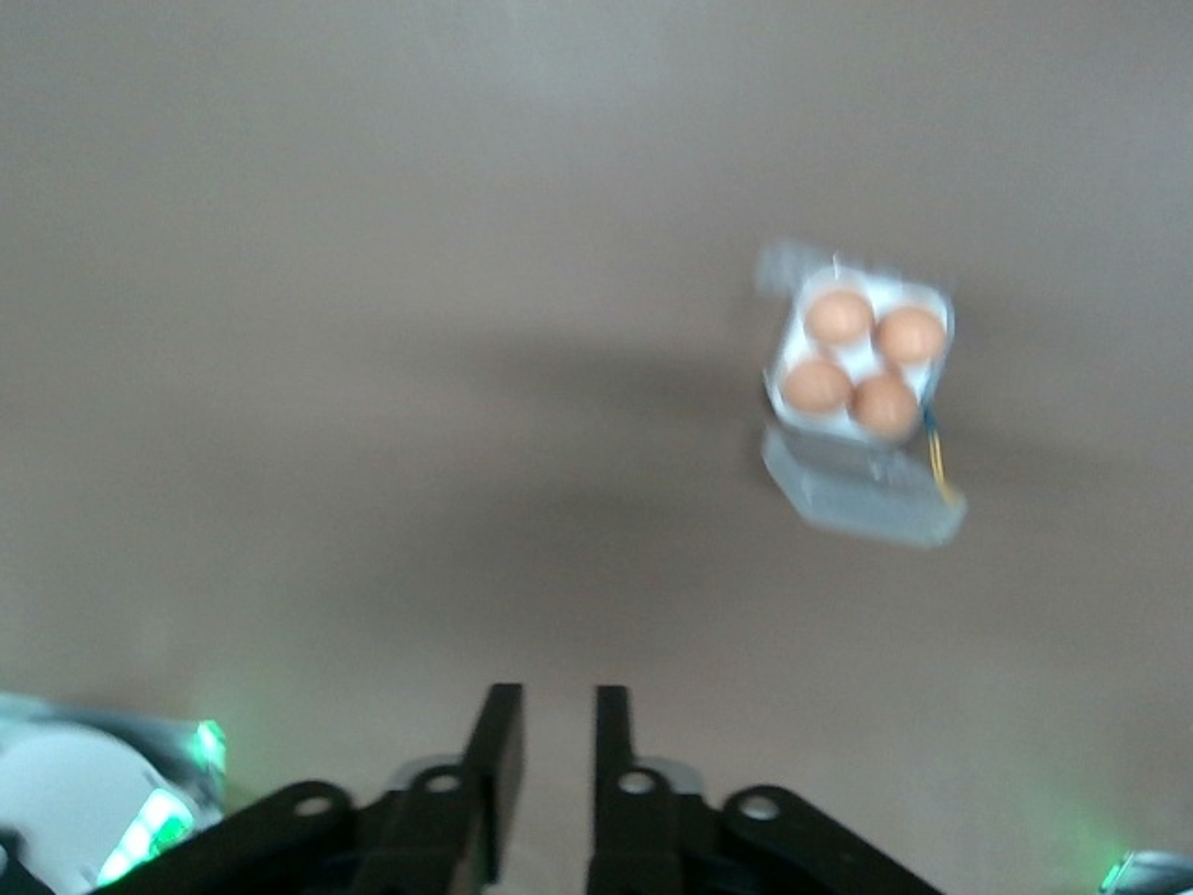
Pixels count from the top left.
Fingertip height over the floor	0.344m.
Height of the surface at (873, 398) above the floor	0.042m.
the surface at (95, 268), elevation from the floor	0.000m.
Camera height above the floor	0.473m.
